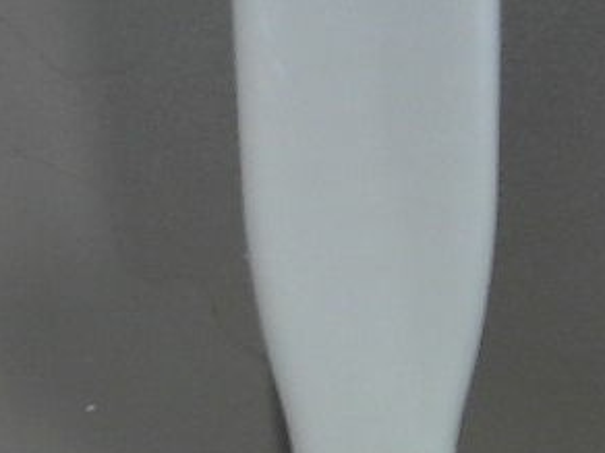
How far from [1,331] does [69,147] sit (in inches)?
1.75

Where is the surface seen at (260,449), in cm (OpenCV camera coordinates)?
(-1.0, 5.0, 21.3)

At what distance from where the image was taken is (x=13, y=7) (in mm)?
211

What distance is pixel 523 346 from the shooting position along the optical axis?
210 mm

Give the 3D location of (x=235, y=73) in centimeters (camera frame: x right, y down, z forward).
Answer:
(-1.5, -3.3, 21.0)

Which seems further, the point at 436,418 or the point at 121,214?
the point at 121,214

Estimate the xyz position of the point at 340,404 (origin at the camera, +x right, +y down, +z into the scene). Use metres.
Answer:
(0.006, 0.027, 0.144)

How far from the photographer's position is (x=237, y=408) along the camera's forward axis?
21.3 centimetres

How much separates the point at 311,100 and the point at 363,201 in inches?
0.66

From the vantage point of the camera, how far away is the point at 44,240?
8.39 inches

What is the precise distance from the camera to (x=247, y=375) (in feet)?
0.697

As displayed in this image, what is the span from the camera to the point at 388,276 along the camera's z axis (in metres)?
0.142

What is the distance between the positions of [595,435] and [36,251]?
131mm

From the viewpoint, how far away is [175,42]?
210 mm

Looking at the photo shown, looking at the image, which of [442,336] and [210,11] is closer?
[442,336]

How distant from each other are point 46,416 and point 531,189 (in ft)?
0.391

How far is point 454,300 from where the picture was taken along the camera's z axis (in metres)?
0.144

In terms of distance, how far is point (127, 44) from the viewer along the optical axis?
210 mm

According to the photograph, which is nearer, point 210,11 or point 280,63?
point 280,63

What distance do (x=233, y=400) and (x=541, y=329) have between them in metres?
0.070
